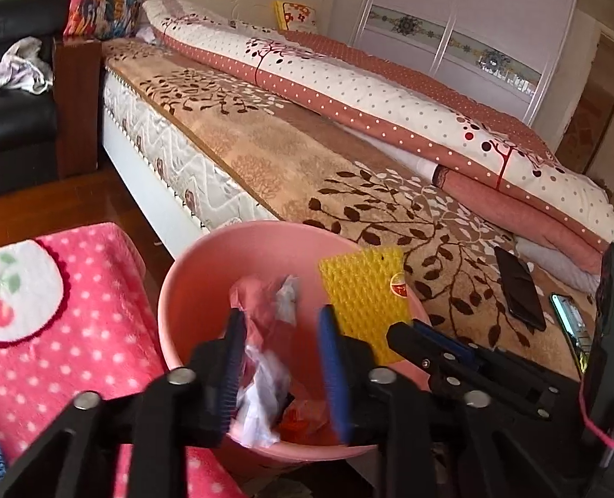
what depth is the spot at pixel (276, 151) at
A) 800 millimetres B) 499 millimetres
B
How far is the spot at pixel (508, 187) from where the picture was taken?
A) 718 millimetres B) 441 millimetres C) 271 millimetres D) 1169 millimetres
B
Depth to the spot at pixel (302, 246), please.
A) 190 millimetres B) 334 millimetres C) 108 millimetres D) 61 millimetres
B
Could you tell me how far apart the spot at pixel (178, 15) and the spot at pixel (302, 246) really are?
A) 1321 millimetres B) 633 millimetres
A
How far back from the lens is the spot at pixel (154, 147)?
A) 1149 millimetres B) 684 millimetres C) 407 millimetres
B
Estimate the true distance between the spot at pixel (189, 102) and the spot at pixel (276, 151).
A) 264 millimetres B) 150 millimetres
A
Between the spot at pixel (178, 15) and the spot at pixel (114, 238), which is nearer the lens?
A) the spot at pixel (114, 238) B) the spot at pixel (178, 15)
A
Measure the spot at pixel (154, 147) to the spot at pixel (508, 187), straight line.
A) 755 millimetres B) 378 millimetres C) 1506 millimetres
A
